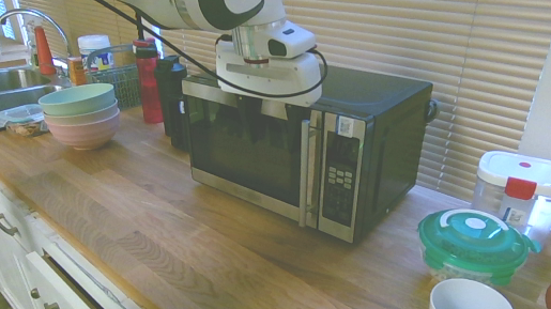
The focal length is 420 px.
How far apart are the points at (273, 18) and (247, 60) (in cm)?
7.9
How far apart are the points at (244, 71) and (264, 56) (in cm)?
6.3
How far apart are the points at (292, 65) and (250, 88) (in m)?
0.108
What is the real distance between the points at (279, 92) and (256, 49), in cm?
7.7
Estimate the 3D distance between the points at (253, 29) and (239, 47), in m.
0.042
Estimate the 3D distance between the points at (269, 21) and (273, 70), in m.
0.074
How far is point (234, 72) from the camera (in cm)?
71.8
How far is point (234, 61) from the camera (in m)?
0.708
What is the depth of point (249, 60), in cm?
66.6
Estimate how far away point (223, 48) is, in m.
0.709
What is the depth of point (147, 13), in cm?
60.0
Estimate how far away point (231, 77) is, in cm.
72.9
